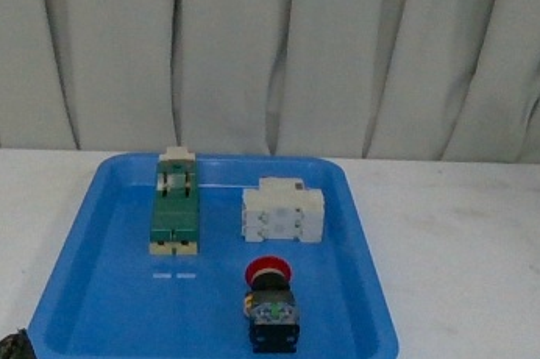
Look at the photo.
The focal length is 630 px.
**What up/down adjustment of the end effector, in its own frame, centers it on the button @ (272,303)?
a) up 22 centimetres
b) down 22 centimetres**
b)

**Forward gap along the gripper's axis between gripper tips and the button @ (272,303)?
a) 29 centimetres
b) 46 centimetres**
a)

